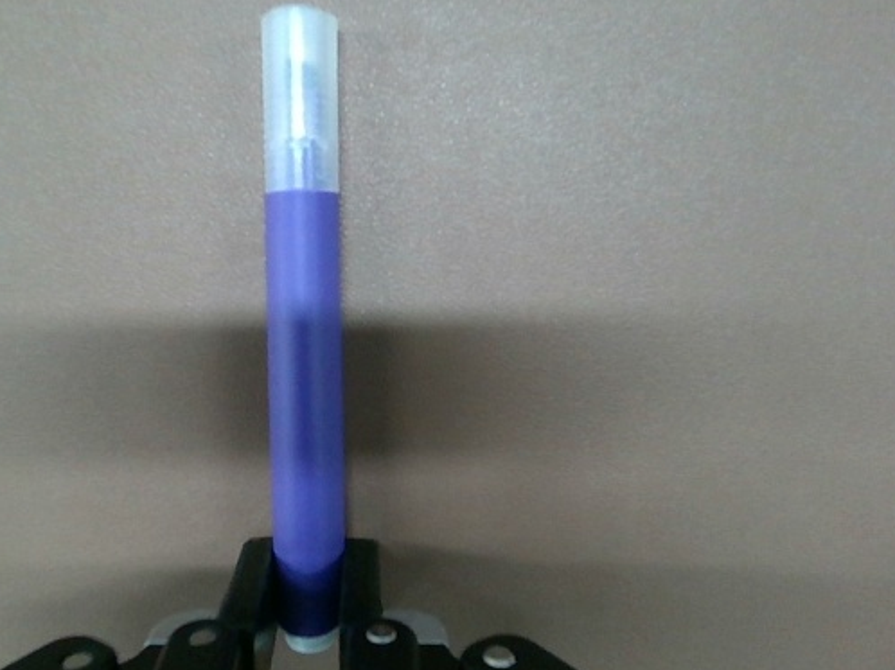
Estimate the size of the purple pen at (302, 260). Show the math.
True size ≈ 12.5 cm
Edges: (299, 6), (309, 650)
Size in the image = √((309 - 299)² + (650 - 6)²) = 644 px
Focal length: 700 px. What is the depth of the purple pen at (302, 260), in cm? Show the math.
Depth = focal length × true size / size in the image = 700 × 12.5 / 644 = 13.6 cm
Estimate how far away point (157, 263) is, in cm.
14.7
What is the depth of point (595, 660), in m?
0.152
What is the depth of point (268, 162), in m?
0.135
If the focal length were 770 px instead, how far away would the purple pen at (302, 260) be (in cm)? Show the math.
Depth = focal length × true size / size in the image = 770 × 12.5 / 644 = 14.9 cm
